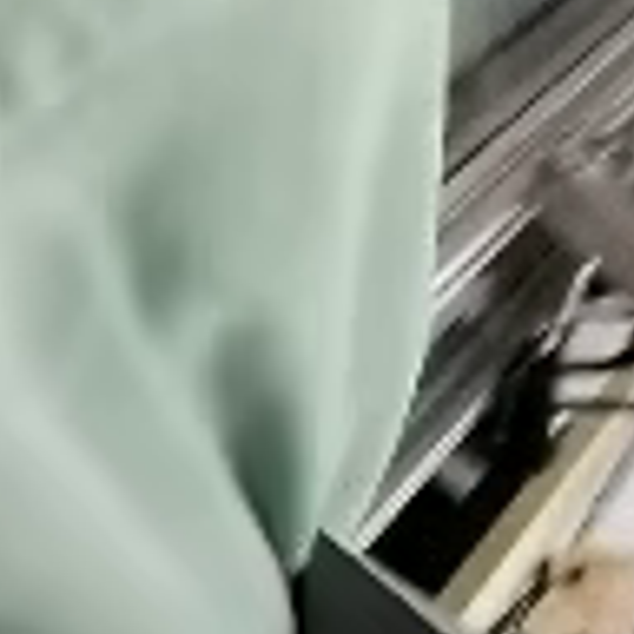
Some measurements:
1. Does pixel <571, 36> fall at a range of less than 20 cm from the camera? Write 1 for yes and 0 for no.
0
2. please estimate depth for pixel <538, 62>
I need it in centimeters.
48.2 cm
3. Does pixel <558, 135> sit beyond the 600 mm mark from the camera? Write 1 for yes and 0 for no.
0
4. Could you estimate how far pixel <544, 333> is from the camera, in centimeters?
61.8 cm
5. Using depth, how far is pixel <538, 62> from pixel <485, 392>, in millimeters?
148 mm
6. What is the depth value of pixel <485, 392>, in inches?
23.1 in
